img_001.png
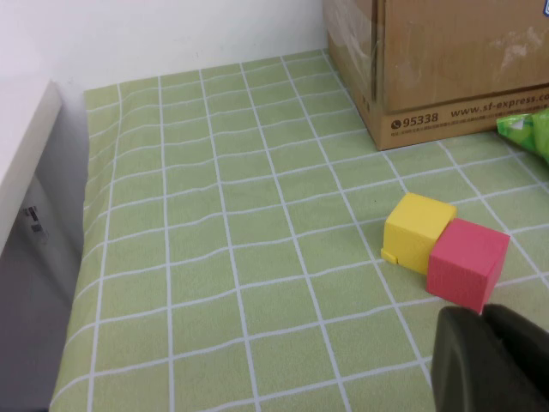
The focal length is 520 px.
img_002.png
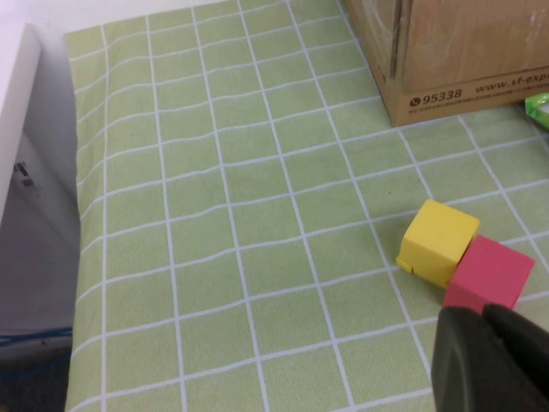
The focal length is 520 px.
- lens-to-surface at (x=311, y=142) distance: 43 cm
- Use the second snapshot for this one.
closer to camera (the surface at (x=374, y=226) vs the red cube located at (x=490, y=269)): the red cube located at (x=490, y=269)
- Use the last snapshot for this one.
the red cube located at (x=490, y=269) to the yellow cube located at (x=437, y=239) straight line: 3 cm
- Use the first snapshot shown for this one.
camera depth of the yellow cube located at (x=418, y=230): 33 cm
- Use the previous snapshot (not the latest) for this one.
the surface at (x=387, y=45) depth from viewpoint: 39 cm
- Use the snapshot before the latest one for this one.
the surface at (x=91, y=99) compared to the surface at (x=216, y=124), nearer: the surface at (x=216, y=124)
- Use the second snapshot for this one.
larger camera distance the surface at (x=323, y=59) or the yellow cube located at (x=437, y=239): the surface at (x=323, y=59)
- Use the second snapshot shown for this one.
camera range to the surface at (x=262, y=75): 48 cm
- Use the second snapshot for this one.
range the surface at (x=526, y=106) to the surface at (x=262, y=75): 22 cm
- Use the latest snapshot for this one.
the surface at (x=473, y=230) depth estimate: 32 cm
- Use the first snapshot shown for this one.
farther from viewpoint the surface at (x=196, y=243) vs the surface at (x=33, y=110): the surface at (x=33, y=110)
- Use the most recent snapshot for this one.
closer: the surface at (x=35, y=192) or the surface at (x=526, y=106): the surface at (x=526, y=106)
